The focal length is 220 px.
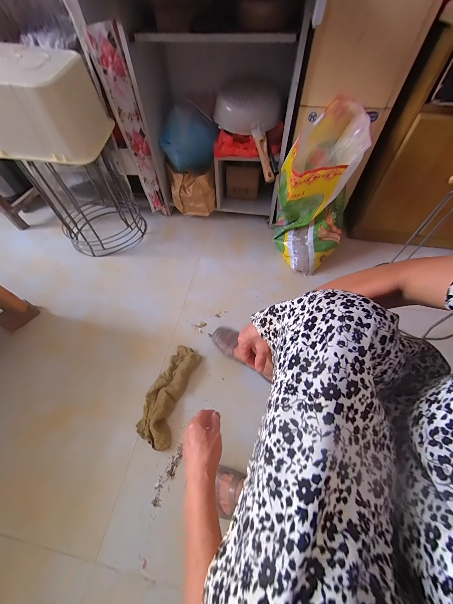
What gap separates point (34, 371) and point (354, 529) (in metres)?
0.969

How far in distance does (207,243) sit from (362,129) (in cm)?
64.7

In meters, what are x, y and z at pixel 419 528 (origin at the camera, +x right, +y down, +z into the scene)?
(0.161, 0.190, 0.182)

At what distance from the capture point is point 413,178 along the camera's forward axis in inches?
28.26

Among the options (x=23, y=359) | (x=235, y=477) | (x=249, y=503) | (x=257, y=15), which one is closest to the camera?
(x=249, y=503)

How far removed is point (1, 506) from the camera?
0.541 m

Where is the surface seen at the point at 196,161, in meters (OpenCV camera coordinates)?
(-0.131, -0.615, 0.950)

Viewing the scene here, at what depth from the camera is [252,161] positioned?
0.858 metres

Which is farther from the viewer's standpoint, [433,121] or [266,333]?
[433,121]

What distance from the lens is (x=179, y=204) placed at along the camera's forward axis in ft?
3.482

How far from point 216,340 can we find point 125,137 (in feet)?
2.762

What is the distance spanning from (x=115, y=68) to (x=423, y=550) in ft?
3.852

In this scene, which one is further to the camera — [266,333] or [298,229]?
[298,229]

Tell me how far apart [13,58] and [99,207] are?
1.858 feet

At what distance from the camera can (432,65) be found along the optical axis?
57.2cm

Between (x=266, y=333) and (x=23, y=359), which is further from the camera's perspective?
(x=23, y=359)

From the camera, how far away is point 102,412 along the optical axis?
0.696 meters

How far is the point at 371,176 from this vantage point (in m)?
0.745

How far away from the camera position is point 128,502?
20.60 inches

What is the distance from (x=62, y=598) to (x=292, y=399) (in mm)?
661

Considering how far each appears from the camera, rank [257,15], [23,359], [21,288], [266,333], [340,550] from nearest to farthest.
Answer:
[340,550], [266,333], [257,15], [23,359], [21,288]

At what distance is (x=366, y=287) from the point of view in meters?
0.338

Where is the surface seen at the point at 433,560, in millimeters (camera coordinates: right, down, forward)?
(154, 192, 162)
